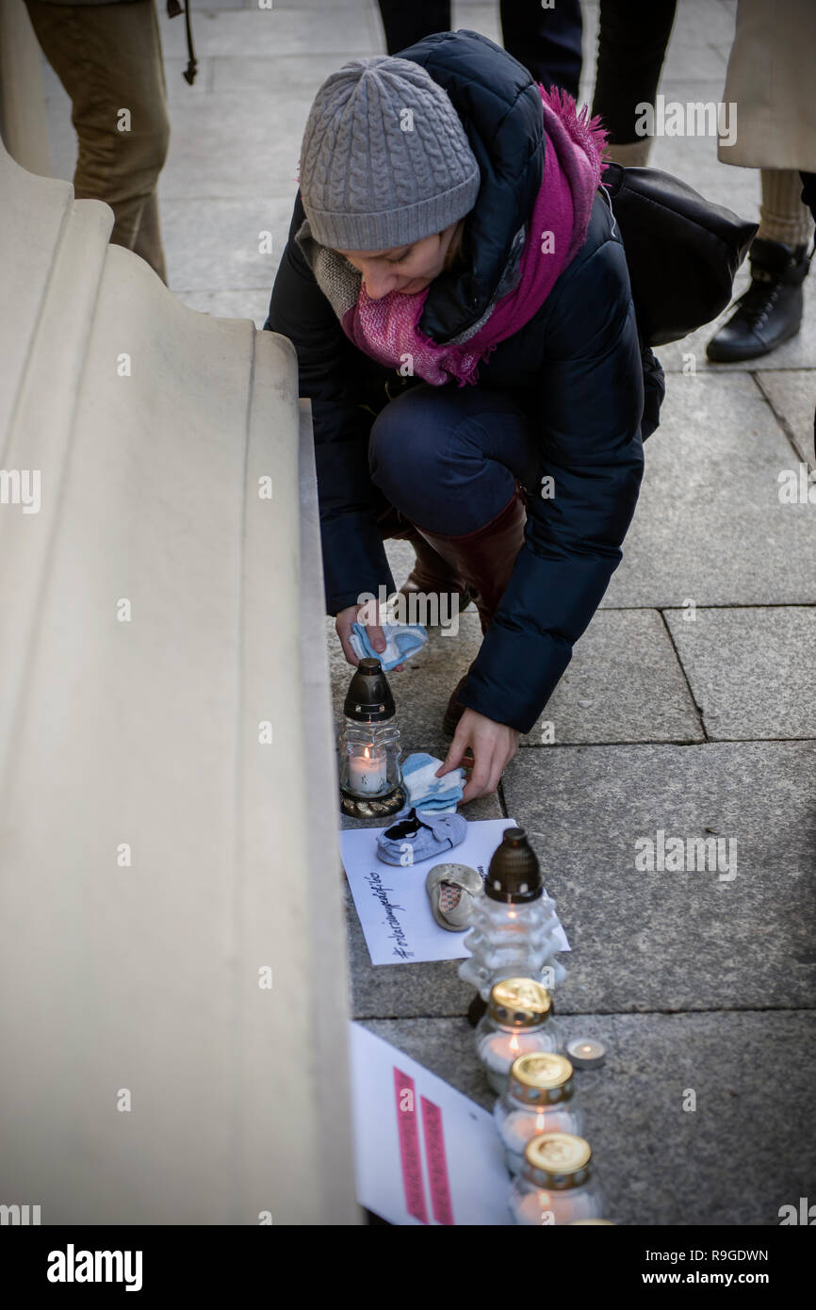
- I'm curious how wide the brown leather boot @ column 483, row 568 is.
a. 0.09 m b. 0.24 m c. 0.14 m
- c.
- depth from camera for the knit hat @ column 383, row 157
a. 1.07 m b. 2.15 m
- b.
- Edge to edge, how wide is the knit hat @ column 383, row 157?
a. 0.14 m b. 0.21 m
- b.
- Tell me: the pink knitted scarf @ column 534, row 266 or the brown leather boot @ column 483, row 568, which is nearer the camera?
a. the pink knitted scarf b. the brown leather boot
- a.
- Looking at the glass candle holder @ column 513, row 921, how wide is it?
a. 0.04 m b. 0.10 m c. 0.07 m d. 0.03 m
- b.
- Depth reading at the black shoulder bag @ column 675, row 251?
a. 1.67 m b. 2.60 m
- b.
- Straight-line distance, the knit hat @ column 383, row 157 to the brown leather boot @ column 483, row 568?
a. 0.79 m b. 0.19 m c. 0.39 m d. 1.59 m
- a.
